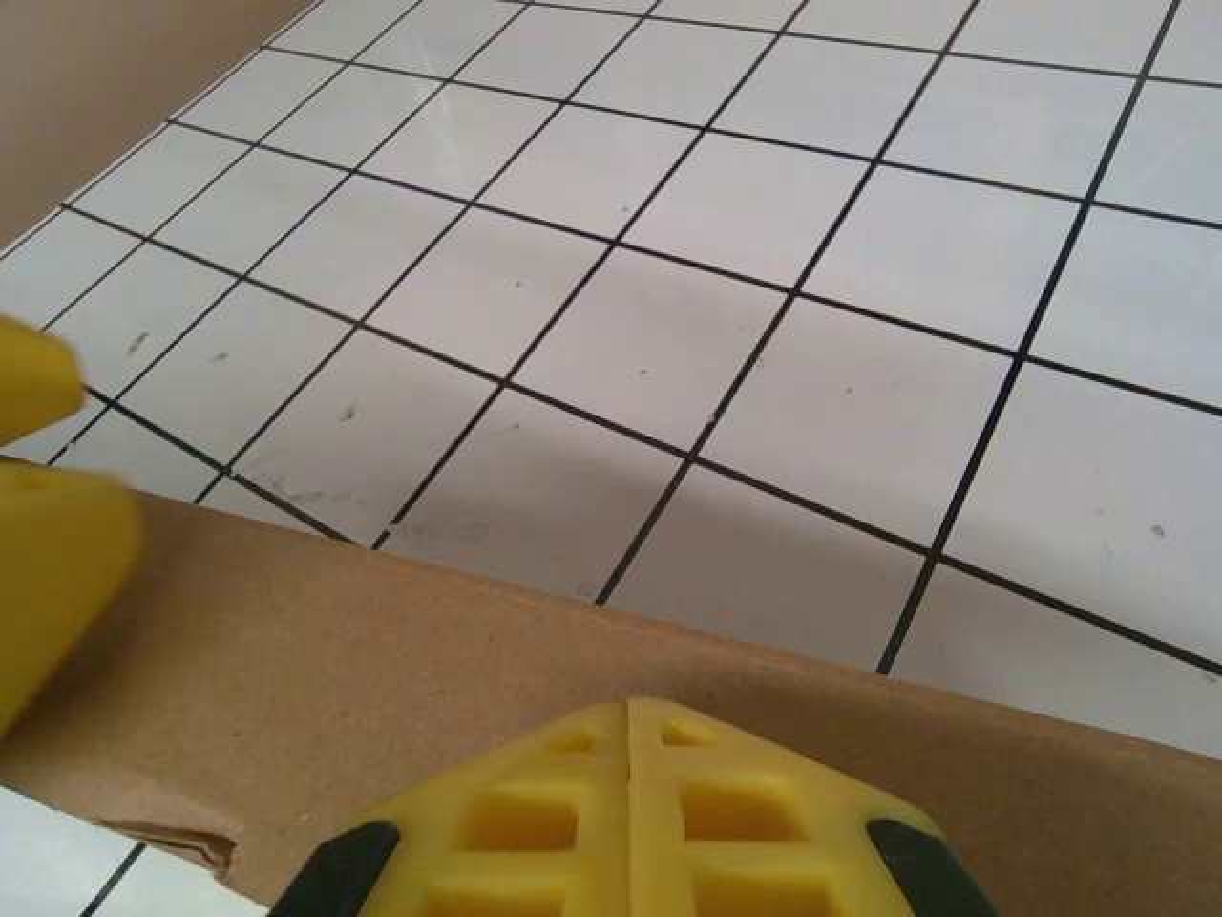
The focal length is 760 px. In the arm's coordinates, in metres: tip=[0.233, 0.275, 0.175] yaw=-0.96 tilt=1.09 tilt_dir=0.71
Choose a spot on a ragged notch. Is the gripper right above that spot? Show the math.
Ragged notch: pixel (193, 841)
Spot straight below the gripper: (732, 894)
Error right in the picture ≈ -0.065 m
Error up in the picture ≈ -0.007 m (as if seen from straight overhead; perspective puts the point's pixel above the landing spot)
Picture right, in the arm's axes = (cos(yaw), sin(yaw)) = (cos(-0.96), sin(-0.96)) = (0.574, -0.819)
Picture up, in the arm's axes = (-sin(yaw), cos(yaw)) = (0.819, 0.574)
Move = error right × picture right + error up × picture up = -0.065 × (0.574, -0.819) + (-0.007) × (0.819, 0.574) = (-0.043, 0.049) m
New position = tip + move = (0.233, 0.275) + (-0.043, 0.049) = (0.190, 0.324) m
Length of the move = √((-0.043)² + 0.049²) = 0.065 m
Lined up (within 0.02 m)? 0.065 ≥ 0.02, so no
